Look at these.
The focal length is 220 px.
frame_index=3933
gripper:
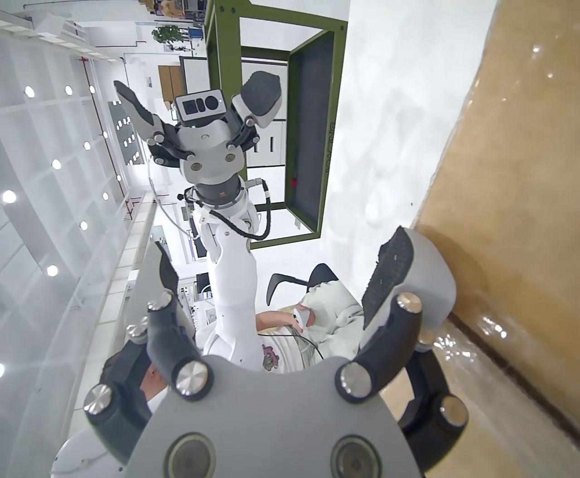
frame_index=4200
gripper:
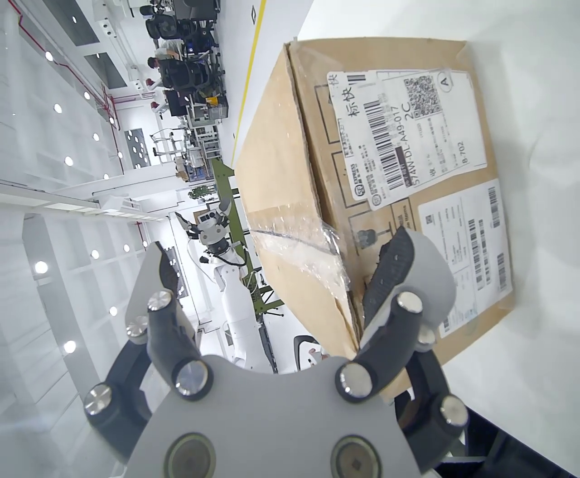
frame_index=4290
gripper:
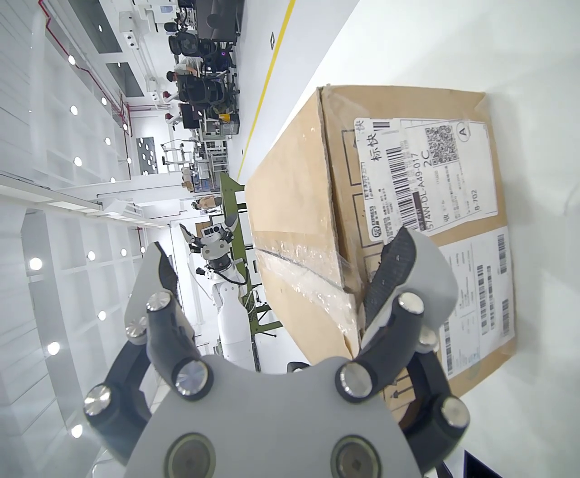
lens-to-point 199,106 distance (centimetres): 384.8
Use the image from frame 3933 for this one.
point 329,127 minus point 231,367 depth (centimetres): 59.0
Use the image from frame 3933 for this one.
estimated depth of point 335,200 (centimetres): 43.9
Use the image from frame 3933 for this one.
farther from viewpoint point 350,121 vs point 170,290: point 350,121
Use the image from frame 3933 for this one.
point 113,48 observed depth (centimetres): 475.0
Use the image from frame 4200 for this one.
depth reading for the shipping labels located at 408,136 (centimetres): 13.1
